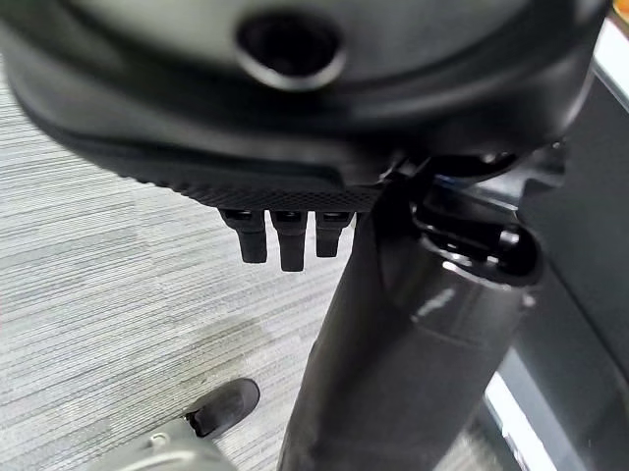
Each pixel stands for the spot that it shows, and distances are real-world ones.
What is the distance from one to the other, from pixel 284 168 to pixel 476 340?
61 millimetres

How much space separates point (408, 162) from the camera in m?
0.065

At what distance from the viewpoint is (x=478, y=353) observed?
7.4 centimetres

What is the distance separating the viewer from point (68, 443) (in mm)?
468

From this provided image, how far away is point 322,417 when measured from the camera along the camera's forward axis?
104 mm

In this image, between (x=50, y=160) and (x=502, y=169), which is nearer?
(x=502, y=169)

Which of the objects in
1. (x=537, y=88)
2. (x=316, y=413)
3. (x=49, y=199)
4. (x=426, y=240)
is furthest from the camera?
(x=49, y=199)

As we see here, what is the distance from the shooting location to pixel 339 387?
0.096 metres

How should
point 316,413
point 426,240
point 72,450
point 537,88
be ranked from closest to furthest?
point 537,88, point 426,240, point 316,413, point 72,450

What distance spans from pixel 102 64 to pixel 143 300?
0.613 meters

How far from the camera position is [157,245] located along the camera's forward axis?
603 mm

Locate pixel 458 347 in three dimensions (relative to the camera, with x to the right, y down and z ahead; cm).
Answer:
(3.2, 2.5, 7.3)

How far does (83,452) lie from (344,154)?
0.668m

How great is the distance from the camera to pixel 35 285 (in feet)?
1.710

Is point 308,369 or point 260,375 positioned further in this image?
point 260,375

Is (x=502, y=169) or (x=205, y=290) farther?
(x=205, y=290)

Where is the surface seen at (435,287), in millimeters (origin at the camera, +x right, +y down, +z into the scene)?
(25, 9, 69)

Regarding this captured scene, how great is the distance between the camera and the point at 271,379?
57.8 cm

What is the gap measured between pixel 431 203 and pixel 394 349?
0.128ft

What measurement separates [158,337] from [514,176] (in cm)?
62.3

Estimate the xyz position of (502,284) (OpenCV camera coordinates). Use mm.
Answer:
(39, 8, 67)

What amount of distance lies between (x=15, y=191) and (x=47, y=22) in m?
0.773

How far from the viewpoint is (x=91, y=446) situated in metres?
0.475
